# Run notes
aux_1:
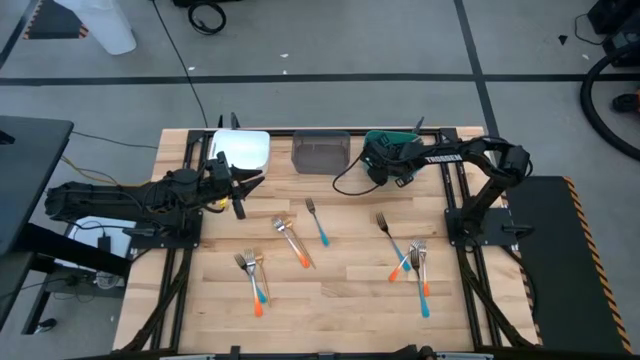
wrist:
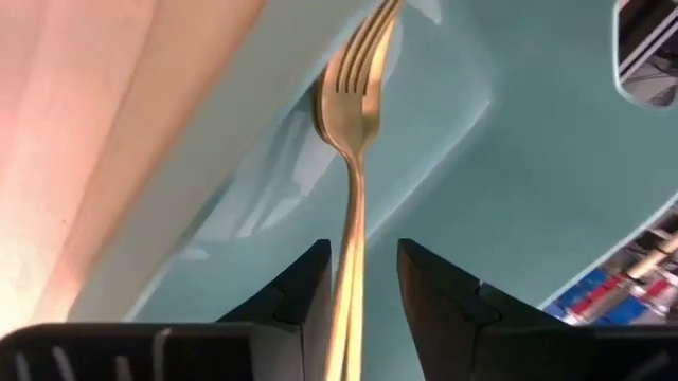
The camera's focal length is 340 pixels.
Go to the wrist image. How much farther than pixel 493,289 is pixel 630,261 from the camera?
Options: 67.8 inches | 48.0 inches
67.8 inches
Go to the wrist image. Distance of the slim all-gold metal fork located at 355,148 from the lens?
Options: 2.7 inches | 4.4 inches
4.4 inches
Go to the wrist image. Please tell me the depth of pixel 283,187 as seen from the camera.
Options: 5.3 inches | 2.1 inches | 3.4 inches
5.3 inches
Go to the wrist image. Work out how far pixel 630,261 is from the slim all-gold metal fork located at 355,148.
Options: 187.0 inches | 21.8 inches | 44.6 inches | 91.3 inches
91.3 inches
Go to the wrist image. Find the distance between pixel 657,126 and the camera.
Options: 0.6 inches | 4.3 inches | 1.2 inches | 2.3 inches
4.3 inches
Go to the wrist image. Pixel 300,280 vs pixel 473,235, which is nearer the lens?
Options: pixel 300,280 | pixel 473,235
pixel 300,280
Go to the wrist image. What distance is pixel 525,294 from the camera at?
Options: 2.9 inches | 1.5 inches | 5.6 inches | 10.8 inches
5.6 inches
